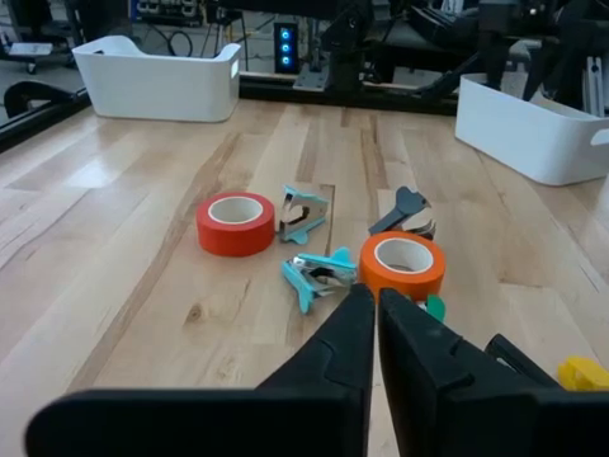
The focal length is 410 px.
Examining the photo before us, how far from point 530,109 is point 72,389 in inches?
17.11

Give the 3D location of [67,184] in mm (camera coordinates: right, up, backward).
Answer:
(-194, 36, -355)

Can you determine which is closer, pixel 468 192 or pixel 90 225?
pixel 90 225

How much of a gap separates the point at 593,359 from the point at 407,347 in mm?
201

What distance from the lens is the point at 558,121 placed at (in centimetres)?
37.3

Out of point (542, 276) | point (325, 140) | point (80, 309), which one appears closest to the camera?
point (80, 309)

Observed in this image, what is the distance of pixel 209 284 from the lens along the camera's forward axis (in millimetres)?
252

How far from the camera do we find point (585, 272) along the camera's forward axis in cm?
27.6

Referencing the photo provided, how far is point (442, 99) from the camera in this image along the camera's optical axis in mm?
612

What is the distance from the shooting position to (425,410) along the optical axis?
0.064 meters

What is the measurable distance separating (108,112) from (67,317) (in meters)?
0.356

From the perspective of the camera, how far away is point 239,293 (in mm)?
246

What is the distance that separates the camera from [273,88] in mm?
614

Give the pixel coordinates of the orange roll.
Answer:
(402, 265)

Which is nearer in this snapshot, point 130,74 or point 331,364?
point 331,364

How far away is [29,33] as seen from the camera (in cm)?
317.9

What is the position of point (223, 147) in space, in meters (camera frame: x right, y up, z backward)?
(-0.083, 0.085, -0.440)

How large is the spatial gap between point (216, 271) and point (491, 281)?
18.0cm
